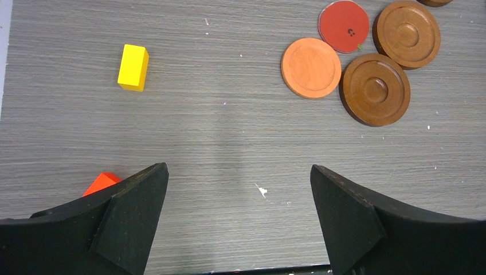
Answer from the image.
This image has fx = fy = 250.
**Question:** Distance from camera: which is greater, the orange block near (x=106, y=179) or the dark brown ringed coaster near (x=375, y=85)?
**Answer:** the dark brown ringed coaster

**Question:** Give me a length estimate for the yellow block near (x=134, y=65). (in inches)
**Answer:** about 2.1 in

